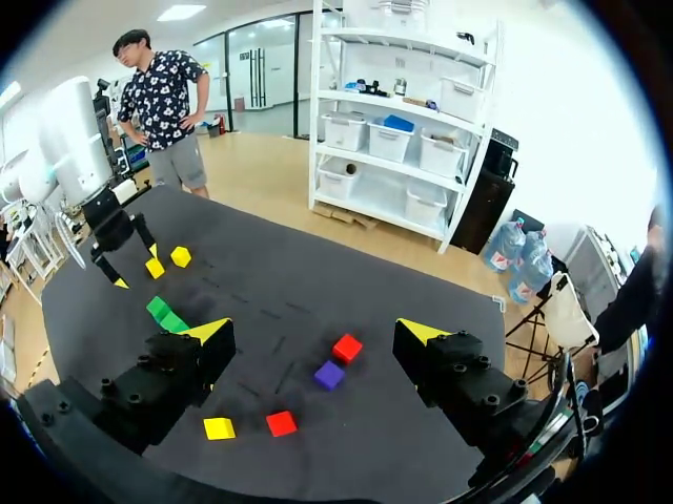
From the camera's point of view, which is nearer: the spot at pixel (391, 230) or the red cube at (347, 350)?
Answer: I'd say the red cube at (347, 350).
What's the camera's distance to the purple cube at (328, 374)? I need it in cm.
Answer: Depth: 25.8 centimeters.
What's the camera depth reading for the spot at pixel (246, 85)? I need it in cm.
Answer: The depth is 279.5 centimeters.
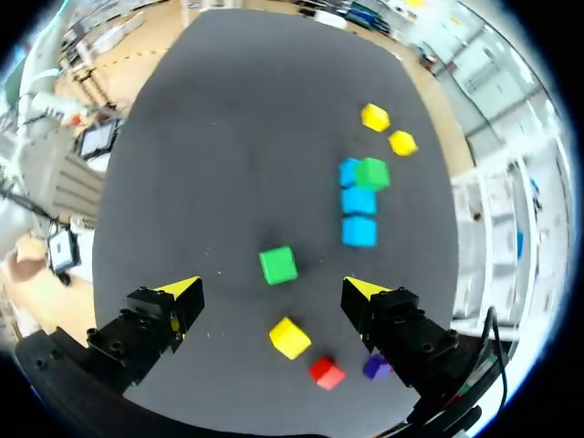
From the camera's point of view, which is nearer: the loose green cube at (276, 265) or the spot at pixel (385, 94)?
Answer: I'd say the loose green cube at (276, 265).
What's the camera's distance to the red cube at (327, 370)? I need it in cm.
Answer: Depth: 16.9 centimeters.
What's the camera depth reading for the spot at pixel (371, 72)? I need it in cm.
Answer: The depth is 33.1 centimeters.
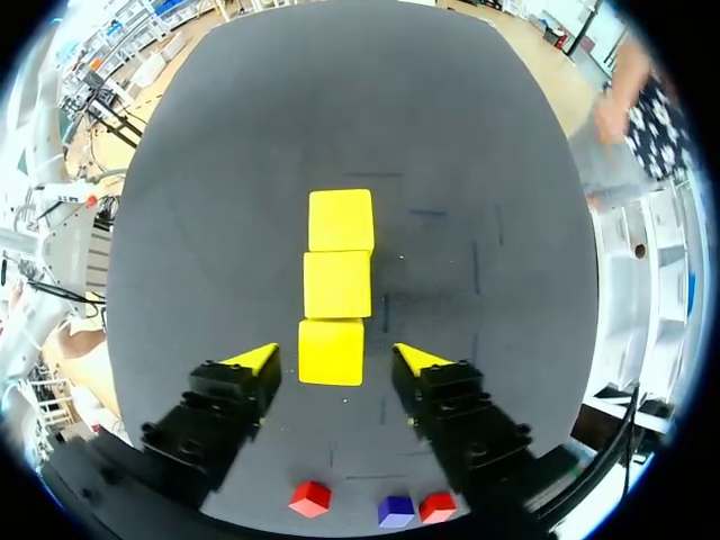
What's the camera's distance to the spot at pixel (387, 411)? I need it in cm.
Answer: Depth: 17.6 centimeters.
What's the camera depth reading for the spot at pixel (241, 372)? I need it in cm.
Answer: The depth is 7.5 centimeters.
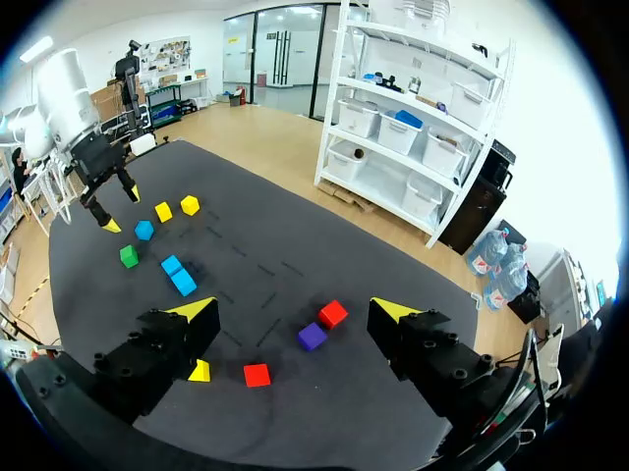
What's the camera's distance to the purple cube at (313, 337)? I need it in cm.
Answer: Depth: 25.8 centimeters.
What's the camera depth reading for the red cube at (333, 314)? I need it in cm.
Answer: The depth is 28.4 centimeters.
